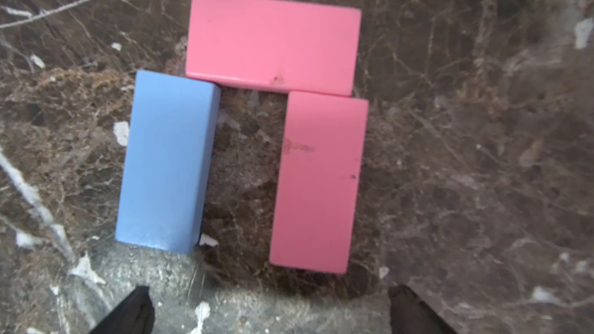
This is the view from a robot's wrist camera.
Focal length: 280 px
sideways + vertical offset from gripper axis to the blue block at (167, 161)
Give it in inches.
left 1.5 in and up 1.5 in
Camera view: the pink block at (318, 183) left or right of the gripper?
right
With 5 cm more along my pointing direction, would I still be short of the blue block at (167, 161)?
no
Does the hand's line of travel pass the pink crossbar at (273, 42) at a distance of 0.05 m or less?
no
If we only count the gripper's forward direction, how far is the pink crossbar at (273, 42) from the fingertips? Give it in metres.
~0.041 m
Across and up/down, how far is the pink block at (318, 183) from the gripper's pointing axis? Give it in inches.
right 0.7 in and up 1.2 in
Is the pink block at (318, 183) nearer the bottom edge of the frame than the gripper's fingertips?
no
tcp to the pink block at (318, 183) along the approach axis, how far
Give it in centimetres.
~2.2 cm
